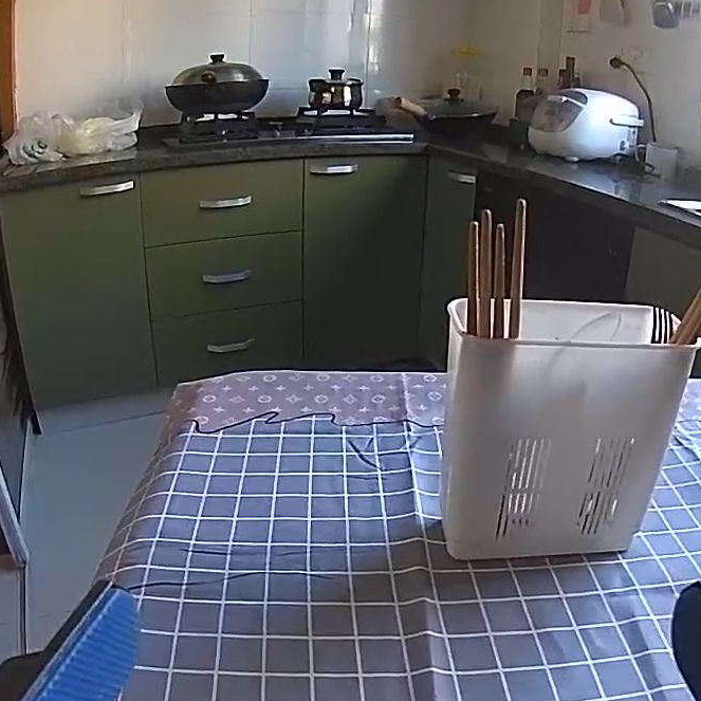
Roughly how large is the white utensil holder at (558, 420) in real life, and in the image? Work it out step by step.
True size ≈ 16.2 cm
Edges: (565, 553), (575, 302)
Apparent size = √((575 − 565)² + (553 − 302)²) = 251 px
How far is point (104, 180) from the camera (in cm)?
152.2
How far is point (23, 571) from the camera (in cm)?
128.3
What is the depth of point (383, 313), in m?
2.119
